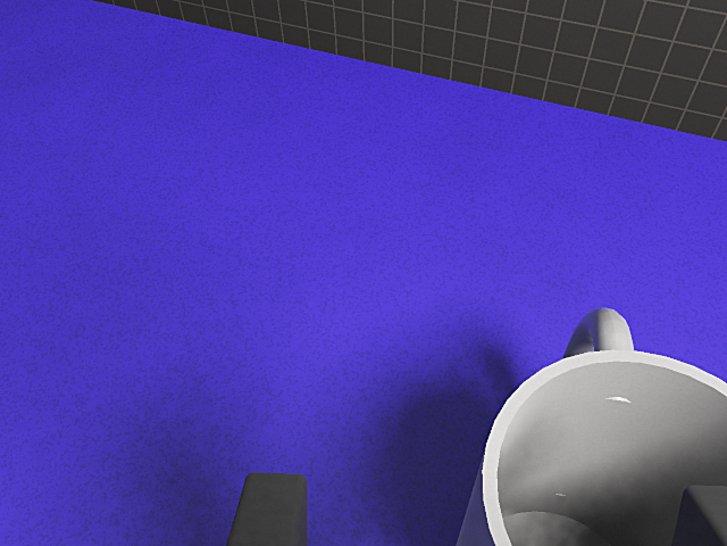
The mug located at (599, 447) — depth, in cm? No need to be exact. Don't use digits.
Nineteen centimetres
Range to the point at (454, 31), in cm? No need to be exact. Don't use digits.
Sixty-seven centimetres
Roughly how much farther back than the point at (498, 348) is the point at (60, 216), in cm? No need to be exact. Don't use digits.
Five centimetres
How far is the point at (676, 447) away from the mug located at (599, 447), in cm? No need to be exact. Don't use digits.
Two centimetres
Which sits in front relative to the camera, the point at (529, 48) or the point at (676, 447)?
The point at (676, 447)
